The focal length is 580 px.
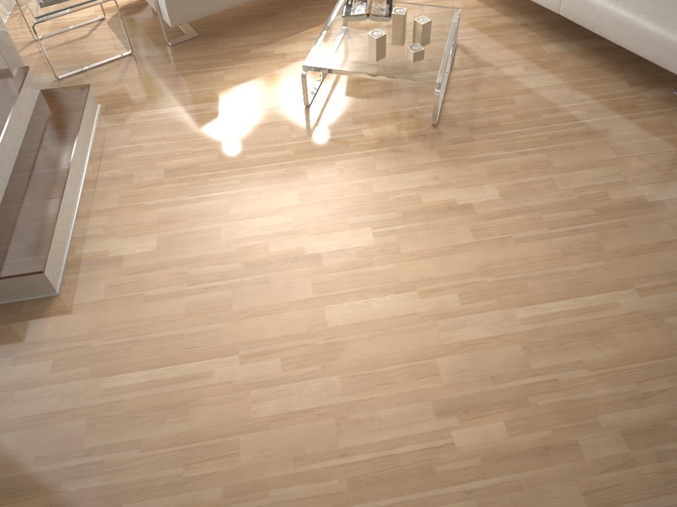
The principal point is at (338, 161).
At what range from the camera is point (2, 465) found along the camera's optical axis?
1.83 meters

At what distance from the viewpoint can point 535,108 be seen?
2.99 meters

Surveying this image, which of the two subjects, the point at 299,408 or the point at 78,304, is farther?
the point at 78,304

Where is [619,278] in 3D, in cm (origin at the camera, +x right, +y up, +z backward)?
(109, -45, -223)

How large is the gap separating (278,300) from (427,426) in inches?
27.8

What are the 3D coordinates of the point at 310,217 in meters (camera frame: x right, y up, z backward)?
(-0.12, -0.25, -2.52)

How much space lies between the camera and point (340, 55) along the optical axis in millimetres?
2959

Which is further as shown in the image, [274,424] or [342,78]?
[342,78]

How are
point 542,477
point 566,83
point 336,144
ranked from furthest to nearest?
1. point 566,83
2. point 336,144
3. point 542,477

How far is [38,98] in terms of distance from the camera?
2964mm

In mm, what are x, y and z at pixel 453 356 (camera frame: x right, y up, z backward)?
(402, -688, -2031)

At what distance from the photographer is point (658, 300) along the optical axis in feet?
7.08

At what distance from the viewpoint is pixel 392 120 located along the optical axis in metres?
2.96

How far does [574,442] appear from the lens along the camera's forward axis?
1810mm

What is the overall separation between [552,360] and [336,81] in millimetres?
1825

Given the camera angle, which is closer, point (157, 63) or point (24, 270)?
point (24, 270)

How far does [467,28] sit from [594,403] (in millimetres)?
2324

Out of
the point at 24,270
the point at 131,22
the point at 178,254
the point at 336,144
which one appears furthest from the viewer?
the point at 131,22

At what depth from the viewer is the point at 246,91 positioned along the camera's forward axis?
3187mm

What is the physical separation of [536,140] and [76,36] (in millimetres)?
2845

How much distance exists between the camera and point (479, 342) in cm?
207

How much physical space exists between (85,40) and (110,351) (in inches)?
88.3

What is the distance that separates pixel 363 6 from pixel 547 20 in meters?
1.23
